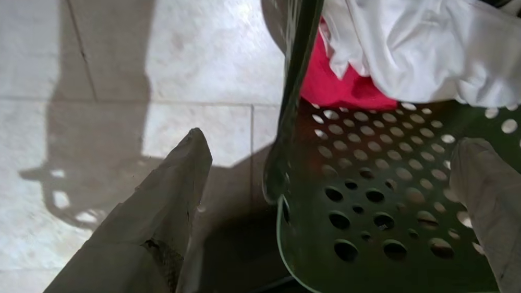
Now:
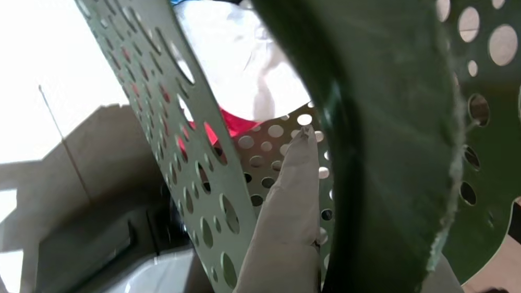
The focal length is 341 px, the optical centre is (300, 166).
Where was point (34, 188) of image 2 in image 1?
[214, 190]
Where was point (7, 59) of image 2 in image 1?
[239, 79]
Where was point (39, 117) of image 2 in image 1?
[241, 131]
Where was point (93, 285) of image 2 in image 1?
out of view
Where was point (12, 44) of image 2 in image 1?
[248, 68]
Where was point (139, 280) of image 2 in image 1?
out of view
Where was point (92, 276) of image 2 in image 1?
out of view
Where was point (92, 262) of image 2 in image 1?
[268, 280]
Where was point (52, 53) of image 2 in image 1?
[272, 80]
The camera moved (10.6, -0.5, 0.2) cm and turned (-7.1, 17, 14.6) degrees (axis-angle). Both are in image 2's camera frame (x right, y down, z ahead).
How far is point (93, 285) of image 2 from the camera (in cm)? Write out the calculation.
In image 1: out of view, so can't triangulate
Estimated depth ≈ 35.3 cm
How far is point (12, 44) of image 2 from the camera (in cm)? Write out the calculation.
In image 1: (248, 68)
Lens distortion: small
Without the rotation = (248, 68) rotated by (7.1, -17, -14.6) degrees = (98, 40)
Disparity in x = 98 − 12 = 86 px
Pixels from centre = 98 − 300 = -202 px
Depth = (focal length × move right − pixels from centre × move ahead) ÷ disparity = (341 × 10.6 − (-202) × 0.2) ÷ 86 = (3614.6 − (-40.4)) ÷ 86 = 3655 ÷ 86 = 42.5 cm
